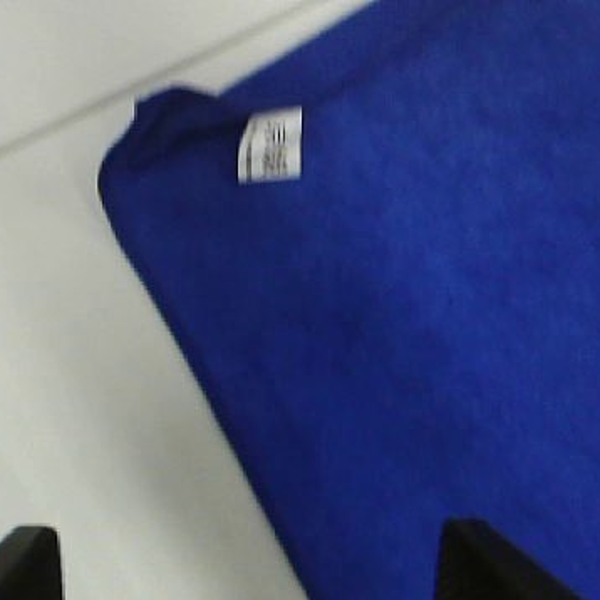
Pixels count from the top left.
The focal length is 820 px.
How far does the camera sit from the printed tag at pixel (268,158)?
34 cm
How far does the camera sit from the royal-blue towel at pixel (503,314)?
33 cm
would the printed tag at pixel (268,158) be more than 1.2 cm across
Yes
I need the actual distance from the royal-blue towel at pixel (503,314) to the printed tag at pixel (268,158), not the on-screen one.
11 cm
